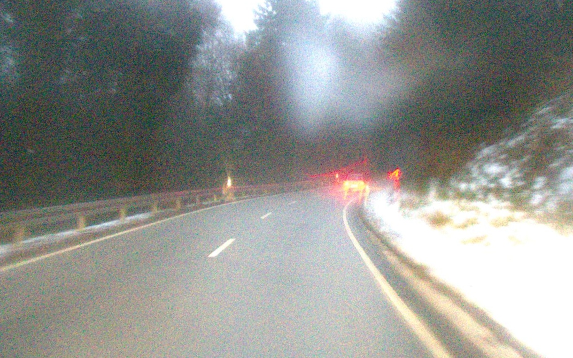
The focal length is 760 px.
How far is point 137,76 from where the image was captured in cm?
3460

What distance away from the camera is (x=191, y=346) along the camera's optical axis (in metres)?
6.82

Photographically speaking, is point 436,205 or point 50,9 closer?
point 436,205

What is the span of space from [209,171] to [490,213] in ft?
142

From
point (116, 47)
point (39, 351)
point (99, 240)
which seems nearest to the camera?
point (39, 351)

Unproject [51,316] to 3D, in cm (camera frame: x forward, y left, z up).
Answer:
(784, 241, -136)

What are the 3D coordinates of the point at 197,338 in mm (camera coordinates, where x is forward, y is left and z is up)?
(7155, 842, -1431)

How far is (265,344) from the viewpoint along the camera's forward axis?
23.0ft

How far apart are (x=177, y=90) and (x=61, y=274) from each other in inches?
1288

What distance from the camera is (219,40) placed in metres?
35.1

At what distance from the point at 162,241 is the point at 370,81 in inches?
1523

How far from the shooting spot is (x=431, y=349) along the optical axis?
277 inches

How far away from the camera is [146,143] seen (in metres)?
41.8

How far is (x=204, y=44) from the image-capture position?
1474 inches

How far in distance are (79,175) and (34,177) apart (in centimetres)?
305

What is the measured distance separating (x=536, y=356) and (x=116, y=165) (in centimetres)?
3012

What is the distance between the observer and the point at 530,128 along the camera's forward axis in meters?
14.6

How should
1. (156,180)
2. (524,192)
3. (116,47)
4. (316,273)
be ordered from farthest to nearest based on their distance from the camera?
(156,180)
(116,47)
(524,192)
(316,273)

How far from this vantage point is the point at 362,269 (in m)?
13.1

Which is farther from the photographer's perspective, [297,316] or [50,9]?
[50,9]

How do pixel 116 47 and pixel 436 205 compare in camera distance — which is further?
pixel 116 47

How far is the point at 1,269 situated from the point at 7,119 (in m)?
18.7

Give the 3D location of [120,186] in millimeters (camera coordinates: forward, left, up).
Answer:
(35097, 7692, -347)
